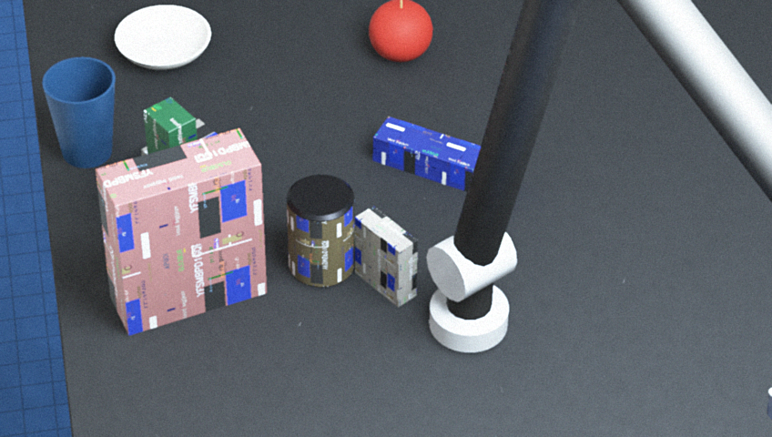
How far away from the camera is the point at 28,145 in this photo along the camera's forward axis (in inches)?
151.04

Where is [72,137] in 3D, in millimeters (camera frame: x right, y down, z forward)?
(-364, -94, 2477)

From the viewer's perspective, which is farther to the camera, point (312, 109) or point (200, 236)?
point (312, 109)

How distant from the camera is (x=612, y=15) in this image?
273.5 cm

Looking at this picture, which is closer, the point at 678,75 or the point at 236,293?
the point at 678,75

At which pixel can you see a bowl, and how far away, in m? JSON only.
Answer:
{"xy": [163, 36], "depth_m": 2.689}

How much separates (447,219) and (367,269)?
0.139 m

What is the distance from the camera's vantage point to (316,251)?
2.335 m

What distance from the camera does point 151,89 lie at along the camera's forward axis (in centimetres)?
262.1

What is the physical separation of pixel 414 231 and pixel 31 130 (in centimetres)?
158.2

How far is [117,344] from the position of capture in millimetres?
2314

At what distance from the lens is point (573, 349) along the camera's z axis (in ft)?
7.593

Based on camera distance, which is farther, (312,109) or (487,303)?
(312,109)

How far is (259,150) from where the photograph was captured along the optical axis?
2.542m

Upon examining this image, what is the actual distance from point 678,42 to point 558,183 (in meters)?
0.727

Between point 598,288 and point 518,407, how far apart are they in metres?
0.202

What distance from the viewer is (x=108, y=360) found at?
229.7 centimetres

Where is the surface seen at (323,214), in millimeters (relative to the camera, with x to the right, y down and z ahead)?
(-67, -4, 2304)
